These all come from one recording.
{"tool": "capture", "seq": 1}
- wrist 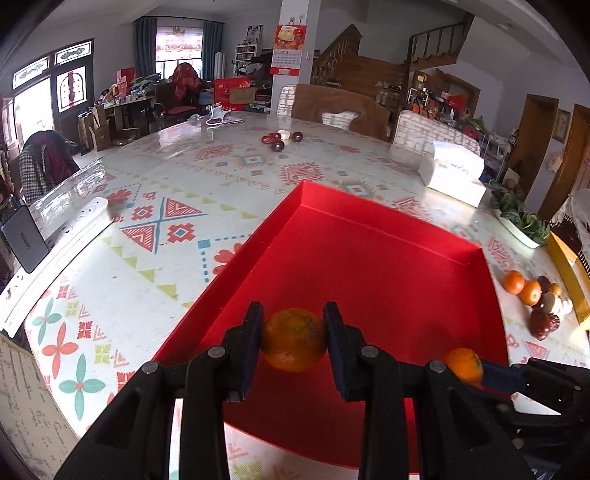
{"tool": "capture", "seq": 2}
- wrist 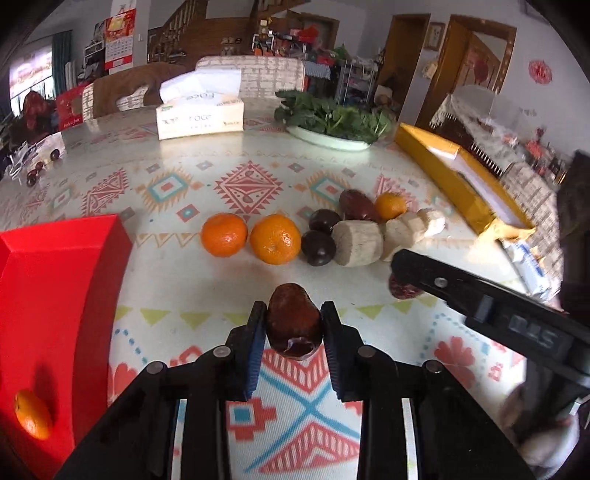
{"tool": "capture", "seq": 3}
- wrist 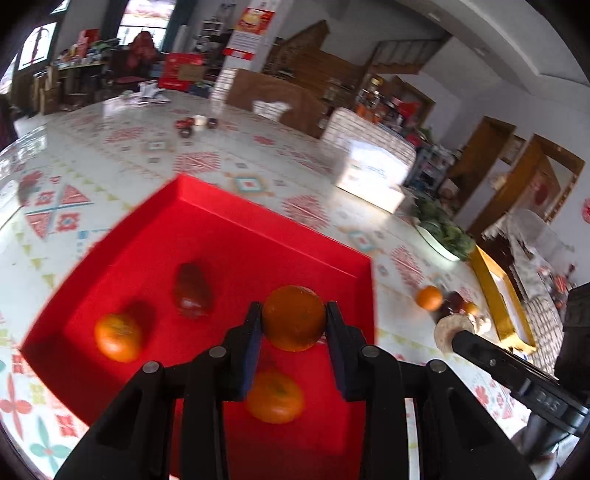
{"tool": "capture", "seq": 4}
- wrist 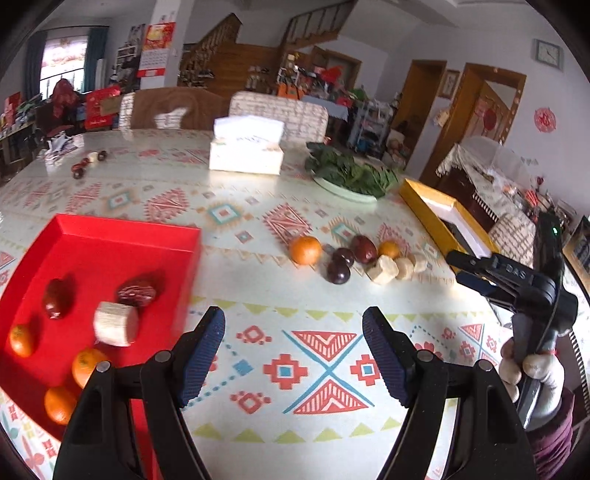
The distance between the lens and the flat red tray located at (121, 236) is 21.1 centimetres.
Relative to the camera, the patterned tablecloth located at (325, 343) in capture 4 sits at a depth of 19.8 centimetres.
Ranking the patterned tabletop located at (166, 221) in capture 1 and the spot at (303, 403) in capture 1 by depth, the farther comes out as the patterned tabletop located at (166, 221) in capture 1.
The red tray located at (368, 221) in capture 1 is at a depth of 24.5 centimetres.
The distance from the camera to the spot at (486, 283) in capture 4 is 20.9 centimetres.
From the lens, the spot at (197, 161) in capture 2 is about 25.3 centimetres away.
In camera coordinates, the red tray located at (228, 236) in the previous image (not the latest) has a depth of 22.5 centimetres.
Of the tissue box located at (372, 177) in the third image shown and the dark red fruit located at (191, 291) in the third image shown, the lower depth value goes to the dark red fruit.
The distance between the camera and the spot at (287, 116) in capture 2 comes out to 33.5 centimetres.
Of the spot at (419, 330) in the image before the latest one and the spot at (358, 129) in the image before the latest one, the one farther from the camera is the spot at (358, 129) in the image before the latest one.
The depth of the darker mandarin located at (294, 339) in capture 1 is 9.7 centimetres.
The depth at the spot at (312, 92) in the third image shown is 293.3 centimetres.
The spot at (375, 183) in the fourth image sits 42.3 centimetres from the camera.
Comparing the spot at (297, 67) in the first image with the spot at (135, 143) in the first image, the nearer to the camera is the spot at (135, 143) in the first image.
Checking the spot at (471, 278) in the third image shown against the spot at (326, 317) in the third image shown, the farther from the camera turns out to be the spot at (471, 278) in the third image shown.
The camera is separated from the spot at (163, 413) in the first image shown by 4.9 centimetres.
